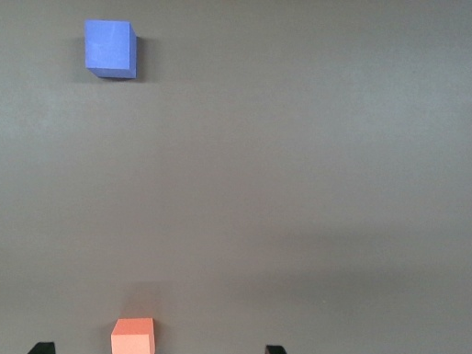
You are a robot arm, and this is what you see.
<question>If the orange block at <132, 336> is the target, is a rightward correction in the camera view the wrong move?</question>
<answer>Yes</answer>
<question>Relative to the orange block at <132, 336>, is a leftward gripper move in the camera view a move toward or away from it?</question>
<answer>Toward</answer>
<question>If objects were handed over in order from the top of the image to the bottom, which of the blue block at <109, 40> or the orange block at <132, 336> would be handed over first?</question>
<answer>The blue block</answer>
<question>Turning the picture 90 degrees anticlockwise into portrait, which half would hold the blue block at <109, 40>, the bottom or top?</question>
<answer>Bottom</answer>
